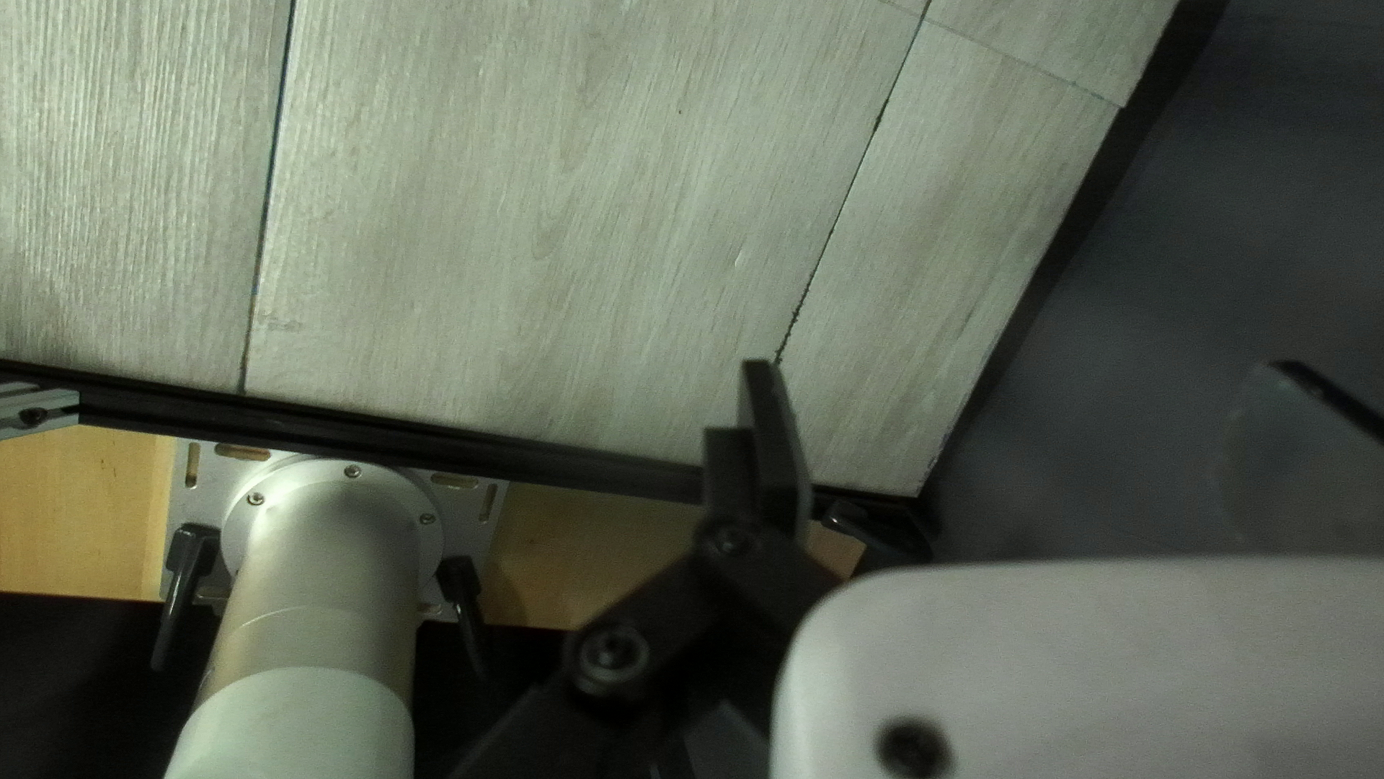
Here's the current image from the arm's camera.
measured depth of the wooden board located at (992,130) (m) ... 0.46
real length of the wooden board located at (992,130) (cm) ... 29
